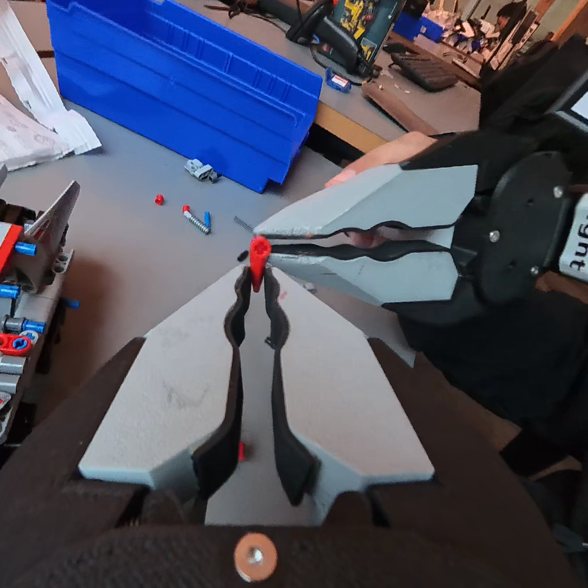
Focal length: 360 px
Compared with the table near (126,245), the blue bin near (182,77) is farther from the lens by 72 millimetres.
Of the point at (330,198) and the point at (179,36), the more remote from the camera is the point at (179,36).
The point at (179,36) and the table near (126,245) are 401 millimetres apart.
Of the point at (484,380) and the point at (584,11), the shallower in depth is the point at (484,380).
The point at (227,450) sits 72 millimetres from the camera.
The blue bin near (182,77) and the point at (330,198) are 315 millimetres apart.
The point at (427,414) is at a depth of 77 millimetres.
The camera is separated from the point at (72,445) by 64 millimetres.
